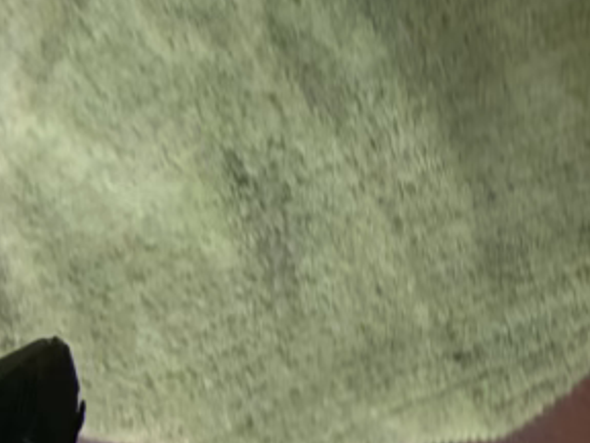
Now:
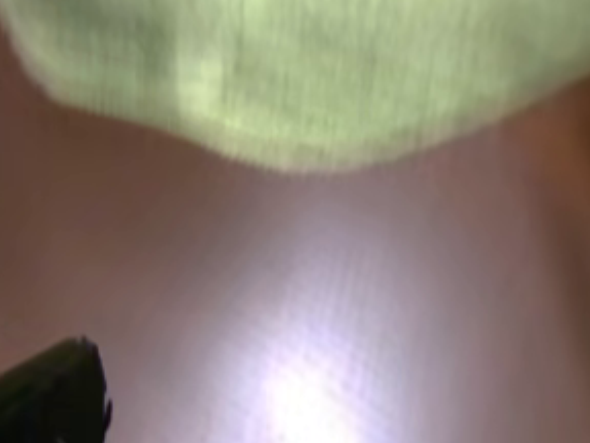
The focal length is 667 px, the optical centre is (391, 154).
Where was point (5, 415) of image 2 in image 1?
on the gripper
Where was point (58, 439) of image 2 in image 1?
on the gripper
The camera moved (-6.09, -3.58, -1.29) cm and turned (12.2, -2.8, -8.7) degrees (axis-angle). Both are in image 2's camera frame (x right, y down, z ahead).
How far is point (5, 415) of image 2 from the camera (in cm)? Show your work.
Match in image 1: it moves with the camera, so can't triangulate
Estimated depth ≈ 7.2 cm
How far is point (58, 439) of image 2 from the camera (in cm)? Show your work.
Match in image 1: it moves with the camera, so can't triangulate
Estimated depth ≈ 8.3 cm
